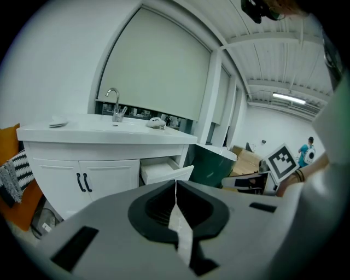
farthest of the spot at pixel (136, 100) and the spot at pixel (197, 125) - the spot at pixel (197, 125)
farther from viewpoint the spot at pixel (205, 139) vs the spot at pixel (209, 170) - the spot at pixel (205, 139)
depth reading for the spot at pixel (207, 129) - 1.580 m
